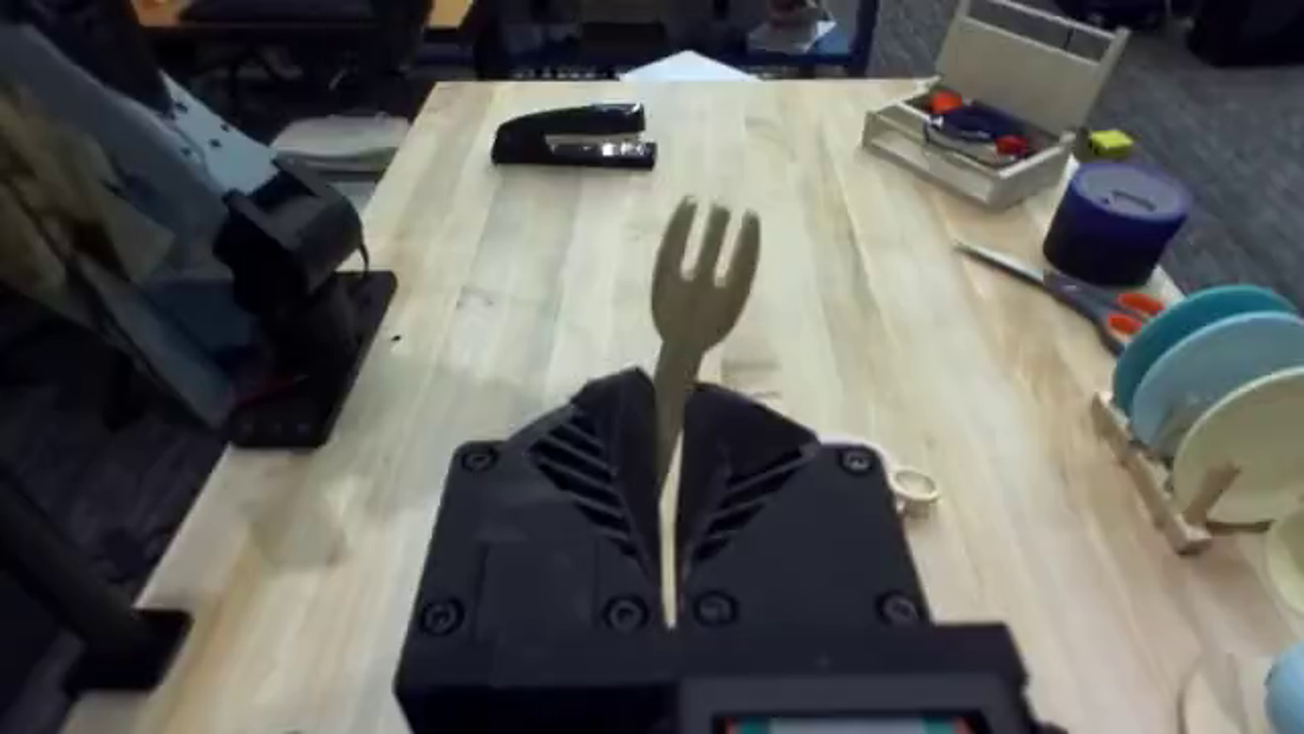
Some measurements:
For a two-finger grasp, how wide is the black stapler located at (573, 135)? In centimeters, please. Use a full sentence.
The estimated width of the black stapler located at (573, 135) is 5.9 centimeters.
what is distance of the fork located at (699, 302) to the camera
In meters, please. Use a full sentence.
The fork located at (699, 302) is at a depth of 0.197 meters.
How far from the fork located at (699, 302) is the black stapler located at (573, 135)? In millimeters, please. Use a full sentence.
The 3D distance between the black stapler located at (573, 135) and the fork located at (699, 302) comes to 661 millimeters.
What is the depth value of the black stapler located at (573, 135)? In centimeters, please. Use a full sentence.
Looking through the camera, the black stapler located at (573, 135) is about 80.9 centimeters away.
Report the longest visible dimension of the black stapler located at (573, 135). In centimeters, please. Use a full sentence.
The estimate for the length of the black stapler located at (573, 135) is 15.4 centimeters.
